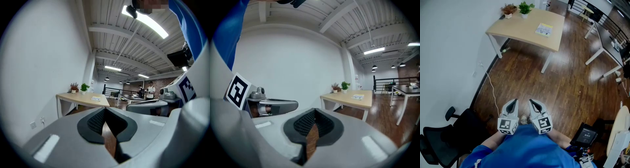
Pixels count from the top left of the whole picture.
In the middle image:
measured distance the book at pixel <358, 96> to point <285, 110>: 100.4 cm
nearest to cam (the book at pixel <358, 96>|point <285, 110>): point <285, 110>
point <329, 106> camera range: 137.6 cm
